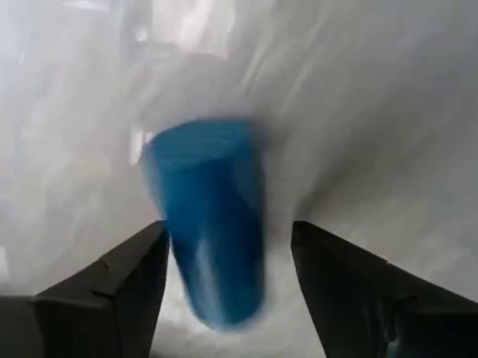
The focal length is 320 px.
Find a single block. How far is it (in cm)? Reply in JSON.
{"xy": [209, 224], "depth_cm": 9.3}
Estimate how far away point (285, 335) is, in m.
0.15
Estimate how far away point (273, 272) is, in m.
0.13
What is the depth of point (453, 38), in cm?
7.5
